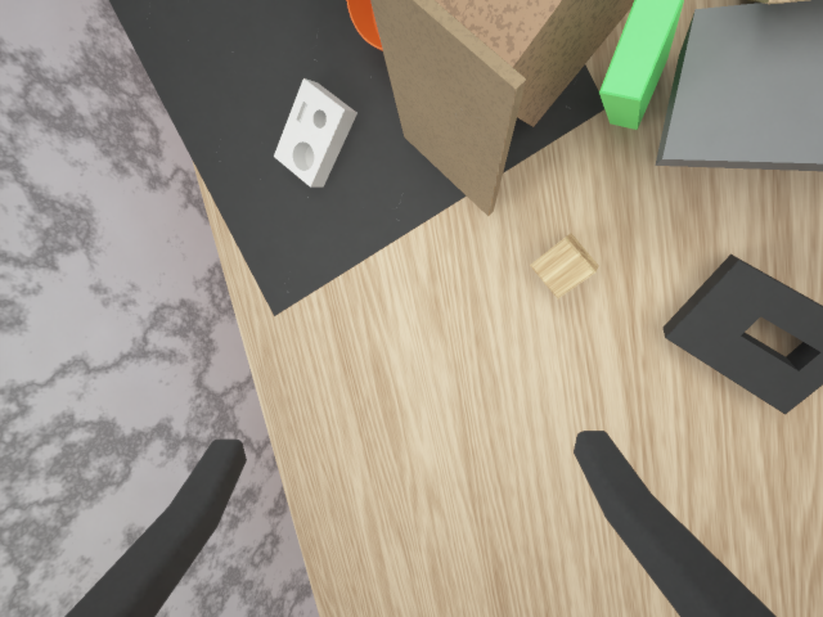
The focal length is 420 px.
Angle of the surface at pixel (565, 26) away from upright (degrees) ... 0 degrees
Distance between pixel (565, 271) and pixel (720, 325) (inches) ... 3.8 inches
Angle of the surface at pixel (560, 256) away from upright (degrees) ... 90 degrees
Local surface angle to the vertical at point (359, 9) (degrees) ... 1 degree
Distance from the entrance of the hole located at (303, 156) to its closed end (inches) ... 0.7 inches
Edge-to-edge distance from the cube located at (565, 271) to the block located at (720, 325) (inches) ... 2.4 inches
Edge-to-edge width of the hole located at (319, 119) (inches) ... 0.6 inches
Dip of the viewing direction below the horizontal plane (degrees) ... 59 degrees
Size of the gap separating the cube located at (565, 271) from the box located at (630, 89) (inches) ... 2.9 inches
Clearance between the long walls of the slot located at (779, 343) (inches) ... 0.6 inches
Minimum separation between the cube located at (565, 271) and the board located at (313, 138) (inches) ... 7.8 inches
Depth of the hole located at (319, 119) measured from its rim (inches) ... 0.6 inches
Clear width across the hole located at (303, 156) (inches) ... 1.0 inches
